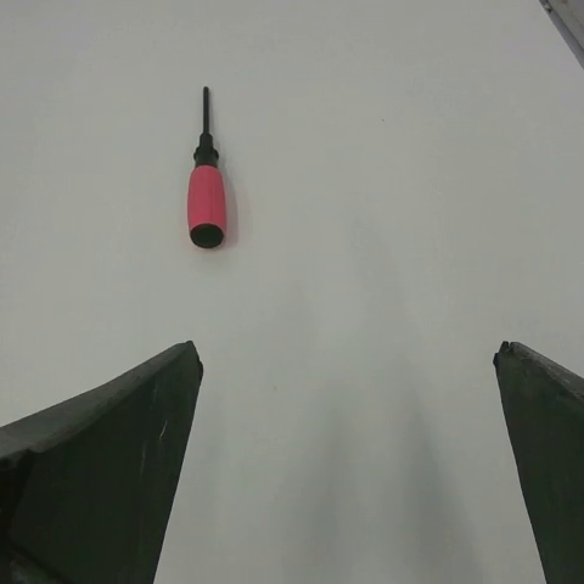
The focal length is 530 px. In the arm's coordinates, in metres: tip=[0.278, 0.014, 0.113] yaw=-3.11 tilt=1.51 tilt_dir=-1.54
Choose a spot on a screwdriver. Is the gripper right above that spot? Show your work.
Screwdriver: at (206, 194)
Where the gripper would land: (343, 469)
Gap right in the image: about -0.081 m
Gap up in the image: about 0.151 m
Image right, in the arm's axes = (cos(yaw), sin(yaw)) = (cos(-3.11), sin(-3.11)) = (-1.000, -0.032)
Image up, in the arm's axes = (-sin(yaw), cos(yaw)) = (0.032, -1.000)
Move = gap right * image right + gap up * image up = -0.081 * (-1.000, -0.032) + 0.151 * (0.032, -1.000) = (0.086, -0.148) m
New position = tip + move = (0.278, 0.014) + (0.086, -0.148) = (0.364, -0.134) m
Distance to move = sqrt(0.086^2 + (-0.148)^2) = 0.171 m
Lined up (within 0.02 m)? 0.171 >= 0.02, so no
